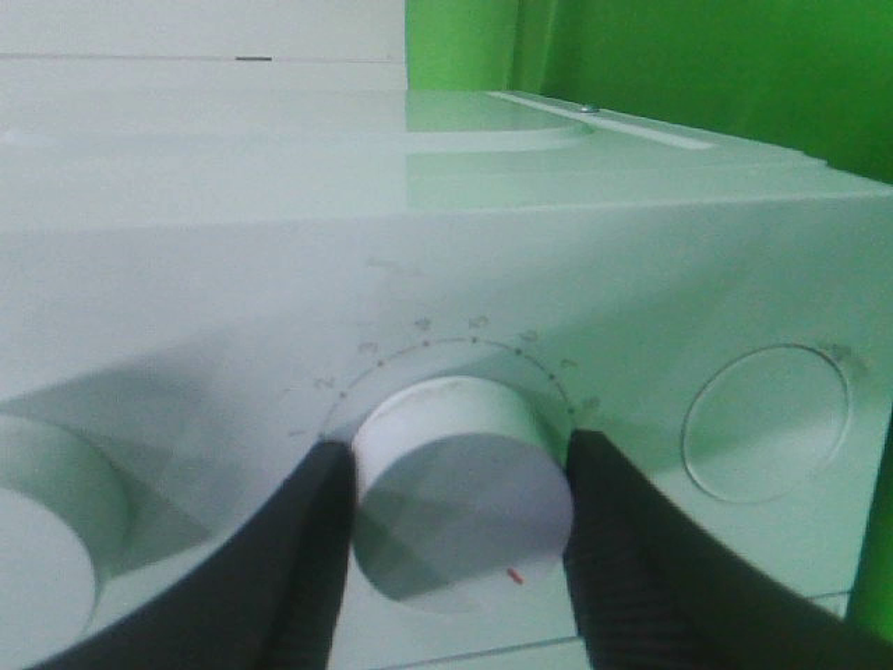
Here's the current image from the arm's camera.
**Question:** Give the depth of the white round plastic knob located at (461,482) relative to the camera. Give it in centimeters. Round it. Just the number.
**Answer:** 11

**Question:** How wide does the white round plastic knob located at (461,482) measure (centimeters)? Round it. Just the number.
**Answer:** 3

